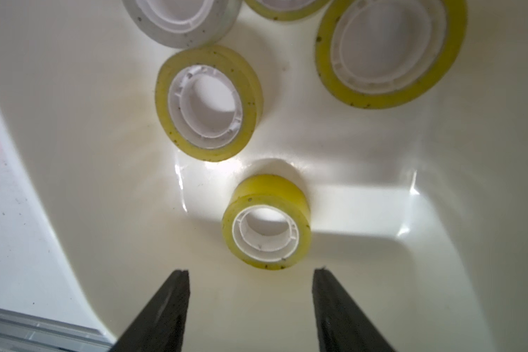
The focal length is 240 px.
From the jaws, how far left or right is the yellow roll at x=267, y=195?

0.9 cm to the right

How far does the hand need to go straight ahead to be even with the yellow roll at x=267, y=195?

around 3.2 cm

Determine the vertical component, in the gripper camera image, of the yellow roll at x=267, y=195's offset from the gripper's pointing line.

1.6 cm up

